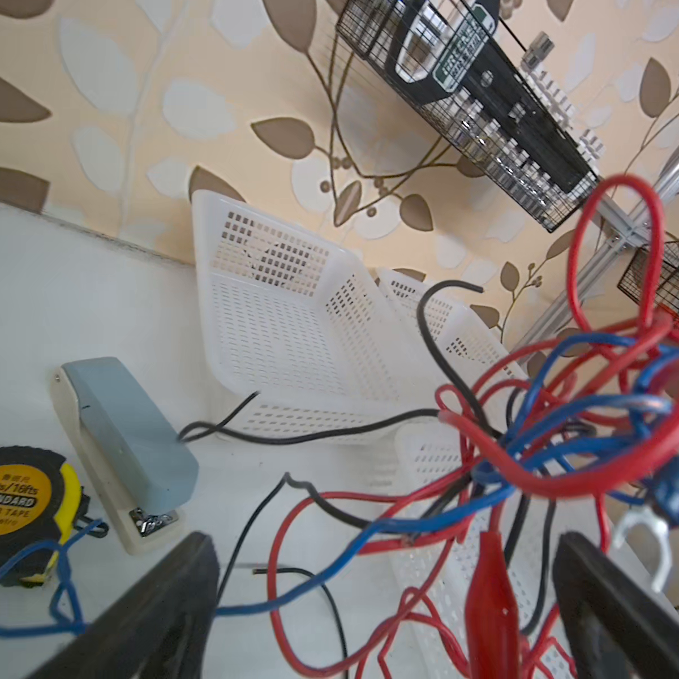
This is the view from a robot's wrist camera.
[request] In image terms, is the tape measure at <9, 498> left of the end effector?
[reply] yes
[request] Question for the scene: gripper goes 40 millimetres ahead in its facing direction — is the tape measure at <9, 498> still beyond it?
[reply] yes
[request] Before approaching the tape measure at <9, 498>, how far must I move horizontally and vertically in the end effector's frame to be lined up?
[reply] left 219 millimetres and down 90 millimetres
